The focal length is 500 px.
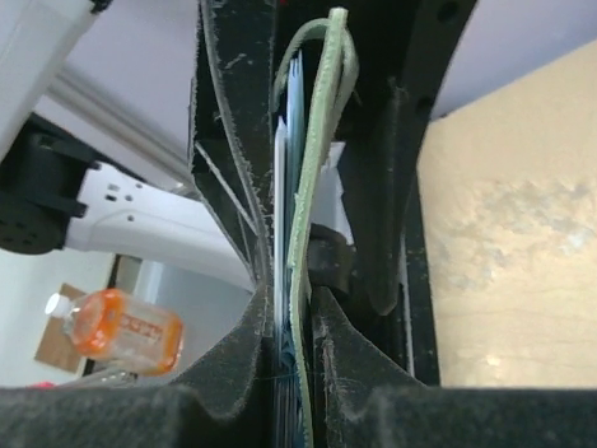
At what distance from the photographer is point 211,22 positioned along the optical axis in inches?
5.74

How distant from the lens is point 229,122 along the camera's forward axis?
0.163 m

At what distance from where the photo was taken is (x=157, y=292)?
92.7cm

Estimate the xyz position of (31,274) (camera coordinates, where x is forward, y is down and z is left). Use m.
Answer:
(2.576, 0.262, 1.392)

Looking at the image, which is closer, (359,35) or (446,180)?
(359,35)

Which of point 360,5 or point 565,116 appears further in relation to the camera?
point 565,116

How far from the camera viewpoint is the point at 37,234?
1.255ft

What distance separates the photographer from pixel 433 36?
167 mm

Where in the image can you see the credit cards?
(281, 203)

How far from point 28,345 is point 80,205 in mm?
2471

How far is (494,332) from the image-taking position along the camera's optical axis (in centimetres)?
46.7

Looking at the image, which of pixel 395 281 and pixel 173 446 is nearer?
pixel 173 446

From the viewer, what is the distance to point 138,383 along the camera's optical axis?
821 mm

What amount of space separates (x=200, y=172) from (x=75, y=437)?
0.630 ft

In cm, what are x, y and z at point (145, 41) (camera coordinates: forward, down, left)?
(62.8, -22.7, 19.1)

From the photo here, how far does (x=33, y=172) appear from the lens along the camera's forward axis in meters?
0.372

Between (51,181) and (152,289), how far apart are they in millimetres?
592

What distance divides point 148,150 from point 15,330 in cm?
216.7
